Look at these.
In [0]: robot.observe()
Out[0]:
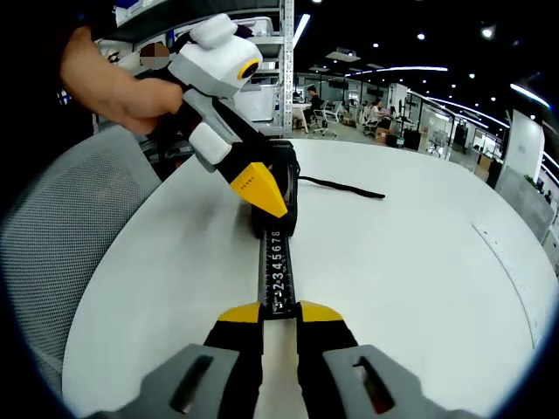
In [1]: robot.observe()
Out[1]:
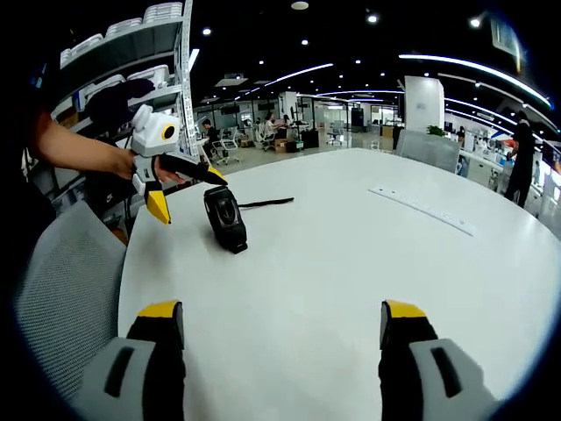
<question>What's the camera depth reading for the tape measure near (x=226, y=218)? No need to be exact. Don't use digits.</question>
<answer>two hundred sixty-five millimetres</answer>
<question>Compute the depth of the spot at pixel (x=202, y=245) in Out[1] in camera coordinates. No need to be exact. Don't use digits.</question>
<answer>two hundred ninety-six millimetres</answer>
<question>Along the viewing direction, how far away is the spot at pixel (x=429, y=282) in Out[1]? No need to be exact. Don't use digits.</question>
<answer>one hundred seventy-eight millimetres</answer>
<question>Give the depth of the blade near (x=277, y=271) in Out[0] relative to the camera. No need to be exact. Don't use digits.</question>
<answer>one hundred thirty-eight millimetres</answer>
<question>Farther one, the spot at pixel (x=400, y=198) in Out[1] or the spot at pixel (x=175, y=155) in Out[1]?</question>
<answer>the spot at pixel (x=400, y=198) in Out[1]</answer>
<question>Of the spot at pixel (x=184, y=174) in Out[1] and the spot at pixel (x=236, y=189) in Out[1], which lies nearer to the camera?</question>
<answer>the spot at pixel (x=184, y=174) in Out[1]</answer>
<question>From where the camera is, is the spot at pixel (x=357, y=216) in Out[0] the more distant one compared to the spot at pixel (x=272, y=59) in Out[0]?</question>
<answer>no</answer>
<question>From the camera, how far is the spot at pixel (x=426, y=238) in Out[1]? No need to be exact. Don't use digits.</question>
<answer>two hundred fifty-six millimetres</answer>
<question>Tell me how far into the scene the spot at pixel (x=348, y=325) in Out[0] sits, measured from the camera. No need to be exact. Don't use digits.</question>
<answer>one hundred fourteen millimetres</answer>
